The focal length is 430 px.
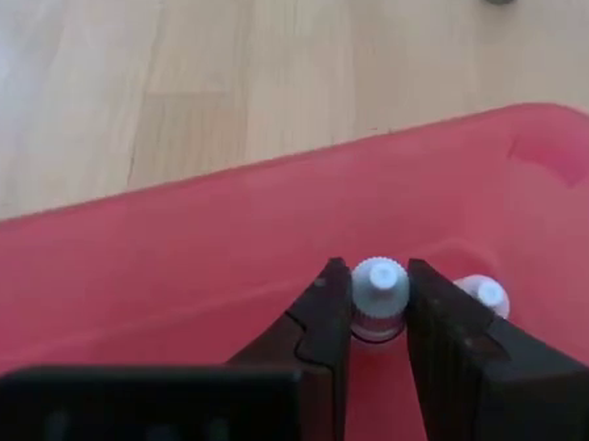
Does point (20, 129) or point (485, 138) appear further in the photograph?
point (20, 129)

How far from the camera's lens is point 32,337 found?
0.146m

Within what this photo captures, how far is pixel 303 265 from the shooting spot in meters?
0.142

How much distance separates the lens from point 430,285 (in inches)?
3.45

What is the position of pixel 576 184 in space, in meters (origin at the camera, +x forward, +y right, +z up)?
(0.101, 0.072, 0.009)

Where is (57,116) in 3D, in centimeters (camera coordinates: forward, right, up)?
(19.5, -10.2, 4.6)

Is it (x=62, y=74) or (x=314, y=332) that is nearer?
(x=314, y=332)

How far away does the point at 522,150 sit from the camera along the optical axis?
0.345ft

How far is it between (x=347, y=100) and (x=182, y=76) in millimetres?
76

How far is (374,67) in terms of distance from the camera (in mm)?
191

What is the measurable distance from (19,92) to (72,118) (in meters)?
0.033

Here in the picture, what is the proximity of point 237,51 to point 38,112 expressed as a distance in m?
0.091

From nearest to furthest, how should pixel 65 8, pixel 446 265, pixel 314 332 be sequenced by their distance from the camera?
pixel 314 332 < pixel 446 265 < pixel 65 8

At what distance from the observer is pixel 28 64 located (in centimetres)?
21.0

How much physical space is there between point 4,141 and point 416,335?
18.9 cm

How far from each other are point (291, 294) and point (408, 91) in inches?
4.08

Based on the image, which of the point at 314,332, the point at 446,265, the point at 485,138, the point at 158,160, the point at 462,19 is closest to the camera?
the point at 314,332

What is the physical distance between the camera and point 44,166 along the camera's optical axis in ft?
0.602

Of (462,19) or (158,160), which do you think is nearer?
(158,160)

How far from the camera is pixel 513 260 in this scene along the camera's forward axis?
133mm

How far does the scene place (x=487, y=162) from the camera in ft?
0.362

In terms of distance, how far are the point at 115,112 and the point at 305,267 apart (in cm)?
11.4

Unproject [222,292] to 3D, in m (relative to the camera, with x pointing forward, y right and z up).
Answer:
(0.147, -0.024, -0.024)
